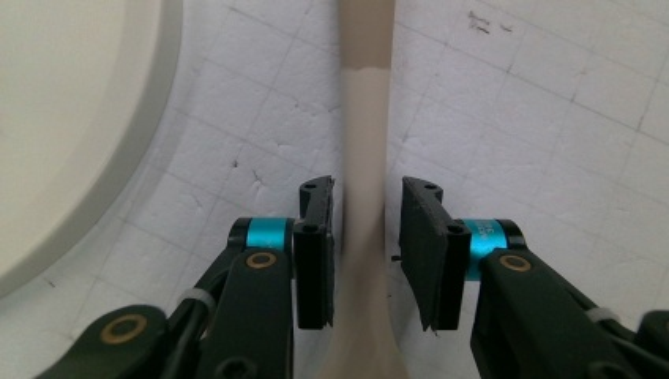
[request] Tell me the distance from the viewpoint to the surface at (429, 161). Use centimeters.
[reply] The z-distance from the camera to the surface at (429, 161) is 11.4 centimeters.
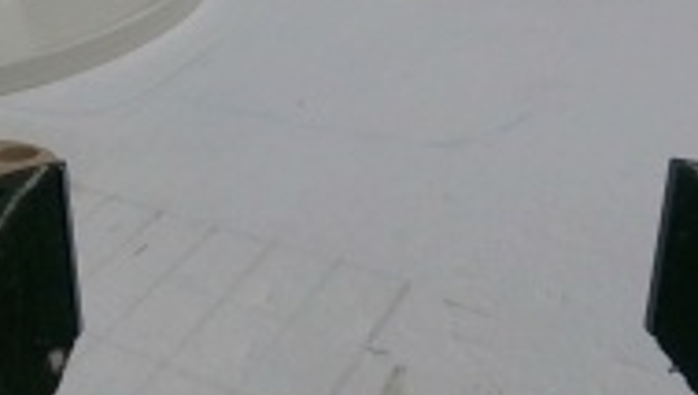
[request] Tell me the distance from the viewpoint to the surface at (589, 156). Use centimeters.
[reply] The z-distance from the camera to the surface at (589, 156) is 23.9 centimeters.
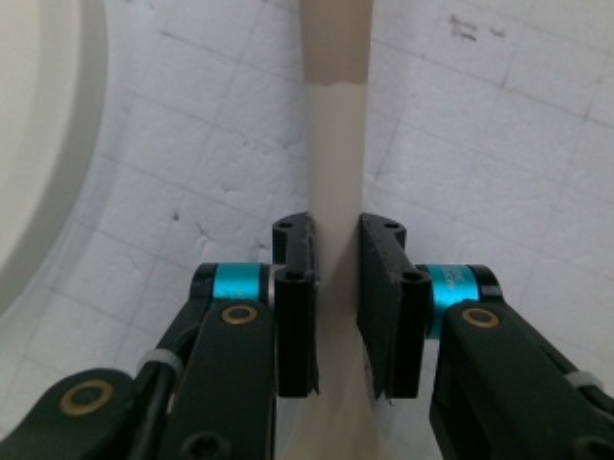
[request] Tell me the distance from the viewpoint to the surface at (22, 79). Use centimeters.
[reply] The z-distance from the camera to the surface at (22, 79) is 10.7 centimeters.
